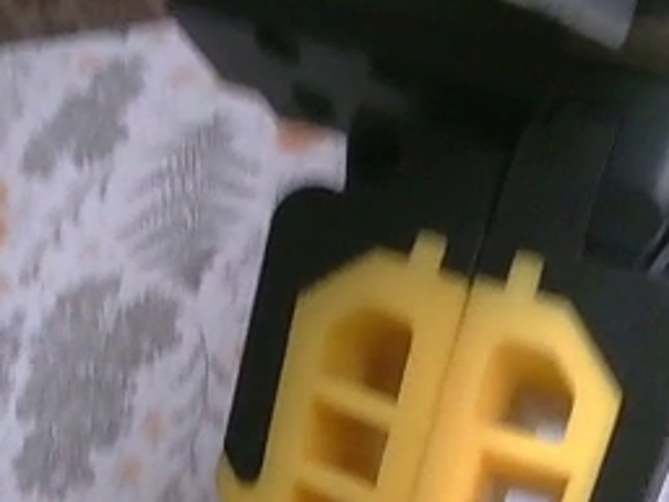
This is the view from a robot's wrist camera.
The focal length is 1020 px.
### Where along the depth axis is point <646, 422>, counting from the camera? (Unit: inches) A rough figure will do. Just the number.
4

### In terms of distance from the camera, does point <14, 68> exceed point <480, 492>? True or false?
True.

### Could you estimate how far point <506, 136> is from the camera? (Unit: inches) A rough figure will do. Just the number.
5

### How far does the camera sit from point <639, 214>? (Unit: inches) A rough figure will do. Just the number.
4

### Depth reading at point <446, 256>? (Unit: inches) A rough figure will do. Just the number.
5

